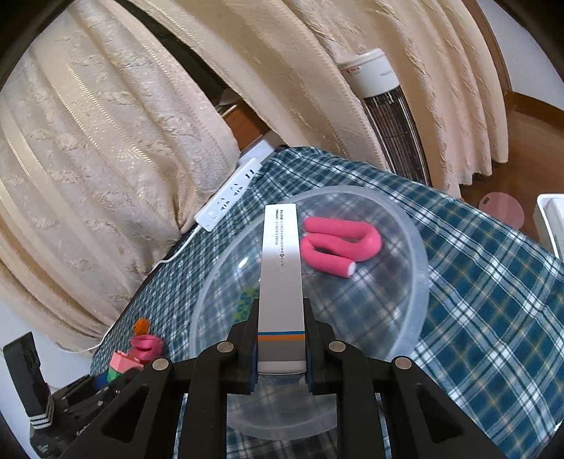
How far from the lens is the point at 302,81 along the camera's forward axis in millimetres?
348

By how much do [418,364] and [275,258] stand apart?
108 mm

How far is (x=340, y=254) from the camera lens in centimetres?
17.4

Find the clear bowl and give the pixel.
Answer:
(420, 254)

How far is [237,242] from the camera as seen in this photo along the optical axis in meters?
0.262

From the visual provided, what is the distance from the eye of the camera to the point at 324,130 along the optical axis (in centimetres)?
44.8

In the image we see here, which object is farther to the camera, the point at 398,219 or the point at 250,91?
the point at 250,91

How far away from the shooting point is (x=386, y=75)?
0.315m

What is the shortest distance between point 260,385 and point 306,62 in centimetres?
49.4

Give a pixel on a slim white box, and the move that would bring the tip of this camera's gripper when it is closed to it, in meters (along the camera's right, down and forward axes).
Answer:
(281, 282), offset (-0.002, -0.019, -0.019)

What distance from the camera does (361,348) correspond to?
12.9 centimetres

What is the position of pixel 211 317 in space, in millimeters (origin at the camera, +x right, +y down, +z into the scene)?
(-85, 82, 240)

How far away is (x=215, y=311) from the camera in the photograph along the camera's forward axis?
0.811 feet

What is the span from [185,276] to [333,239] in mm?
317

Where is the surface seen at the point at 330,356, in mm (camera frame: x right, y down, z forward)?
(18, 41, 75)

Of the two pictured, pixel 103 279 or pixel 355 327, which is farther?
pixel 103 279

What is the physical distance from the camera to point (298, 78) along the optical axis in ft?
1.144

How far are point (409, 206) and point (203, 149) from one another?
354 millimetres
